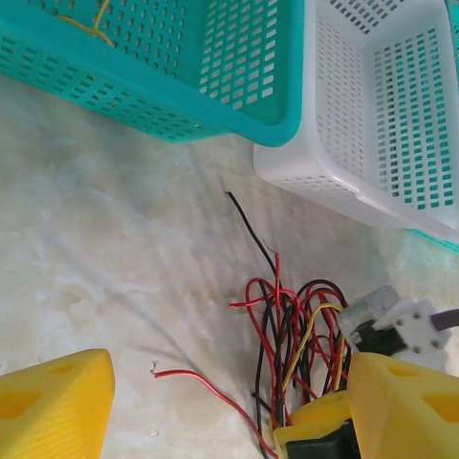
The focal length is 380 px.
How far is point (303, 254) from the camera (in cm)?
38.6
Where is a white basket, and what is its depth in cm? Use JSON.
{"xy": [375, 153], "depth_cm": 48.2}
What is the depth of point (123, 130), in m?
0.290
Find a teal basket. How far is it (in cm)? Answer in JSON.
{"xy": [192, 69], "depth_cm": 33.1}
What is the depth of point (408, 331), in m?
0.193
